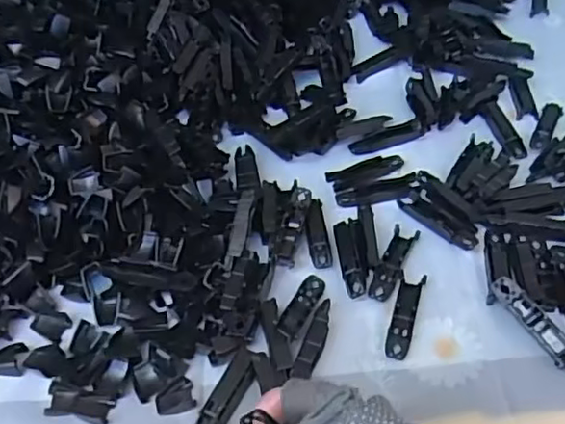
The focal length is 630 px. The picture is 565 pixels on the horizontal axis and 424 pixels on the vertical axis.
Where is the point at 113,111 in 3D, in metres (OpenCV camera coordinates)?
(-0.137, -0.082, 0.515)

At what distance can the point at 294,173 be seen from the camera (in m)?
0.502

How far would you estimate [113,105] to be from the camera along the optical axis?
51.6 cm

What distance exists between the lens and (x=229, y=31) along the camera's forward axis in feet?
1.940

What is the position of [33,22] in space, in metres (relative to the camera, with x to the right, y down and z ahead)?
(-0.212, -0.161, 0.540)

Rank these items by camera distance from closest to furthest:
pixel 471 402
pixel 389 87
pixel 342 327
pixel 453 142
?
pixel 471 402 → pixel 342 327 → pixel 453 142 → pixel 389 87

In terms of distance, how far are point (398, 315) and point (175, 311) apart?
146 mm

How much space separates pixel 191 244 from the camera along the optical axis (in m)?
0.426

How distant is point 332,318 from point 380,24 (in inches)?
14.14

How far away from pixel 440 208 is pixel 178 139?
0.698ft

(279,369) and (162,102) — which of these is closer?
(279,369)

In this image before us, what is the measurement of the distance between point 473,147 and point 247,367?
0.260m

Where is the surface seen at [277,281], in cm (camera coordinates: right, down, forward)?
(-0.3, 4.8, 43.4)

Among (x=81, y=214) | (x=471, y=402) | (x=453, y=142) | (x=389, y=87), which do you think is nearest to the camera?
(x=471, y=402)

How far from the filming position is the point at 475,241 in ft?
1.471

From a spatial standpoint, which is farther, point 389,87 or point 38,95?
point 389,87

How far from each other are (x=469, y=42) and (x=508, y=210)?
22.7 cm

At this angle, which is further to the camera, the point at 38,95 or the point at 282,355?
the point at 38,95

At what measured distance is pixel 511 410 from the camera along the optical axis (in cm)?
36.6

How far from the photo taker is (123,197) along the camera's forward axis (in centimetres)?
46.5

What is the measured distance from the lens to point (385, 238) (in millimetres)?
449

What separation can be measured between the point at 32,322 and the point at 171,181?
0.448 ft

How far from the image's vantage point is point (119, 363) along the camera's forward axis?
0.392 meters
